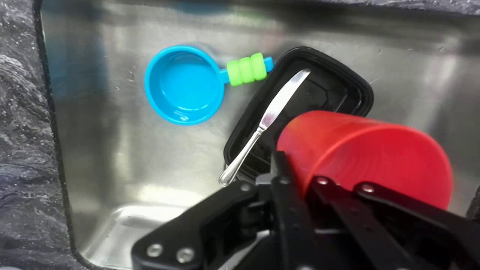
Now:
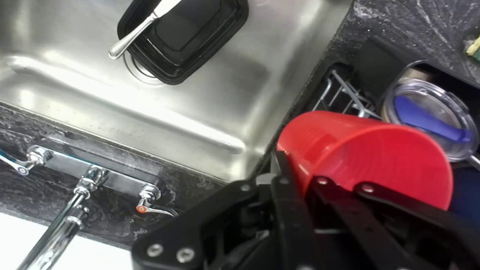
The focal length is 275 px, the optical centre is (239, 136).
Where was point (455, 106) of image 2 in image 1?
out of view
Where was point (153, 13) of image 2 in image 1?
[260, 127]
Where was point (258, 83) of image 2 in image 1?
hidden
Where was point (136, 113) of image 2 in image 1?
hidden
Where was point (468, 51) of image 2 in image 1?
out of view
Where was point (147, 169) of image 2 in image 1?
out of view
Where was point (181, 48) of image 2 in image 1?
hidden
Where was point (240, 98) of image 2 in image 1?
hidden
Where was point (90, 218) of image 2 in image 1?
out of view
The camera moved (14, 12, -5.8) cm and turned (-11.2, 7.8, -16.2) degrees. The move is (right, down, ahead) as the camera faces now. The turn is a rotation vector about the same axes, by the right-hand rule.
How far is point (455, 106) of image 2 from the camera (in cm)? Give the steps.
Match in image 1: out of view, so can't triangulate
Depth ≈ 25.7 cm
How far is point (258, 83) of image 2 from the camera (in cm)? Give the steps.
Match in image 1: hidden, so can't triangulate
Depth ≈ 56.8 cm
